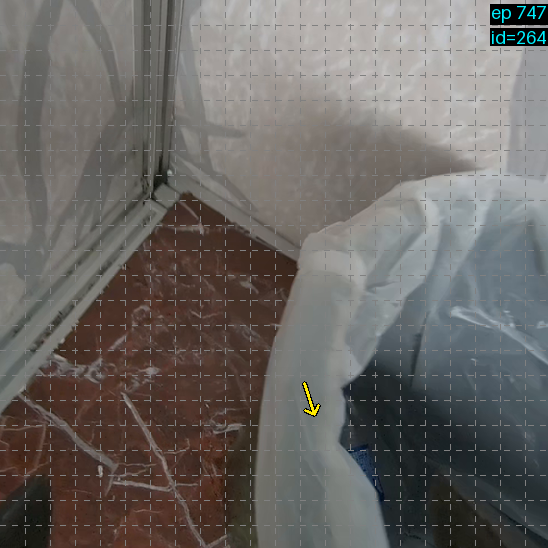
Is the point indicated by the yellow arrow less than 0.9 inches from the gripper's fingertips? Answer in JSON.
{"estimate": false}
